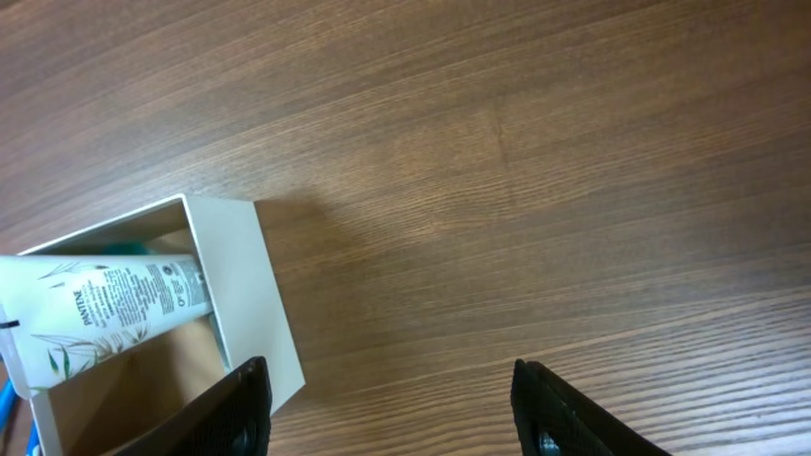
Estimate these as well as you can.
Tell me the sideways distance I'd have to cover to line up with the white tube at (85, 304).
Answer: 0.185 meters to the left
What distance is the white tube at (85, 304) from the camera at?
Answer: 0.237 meters
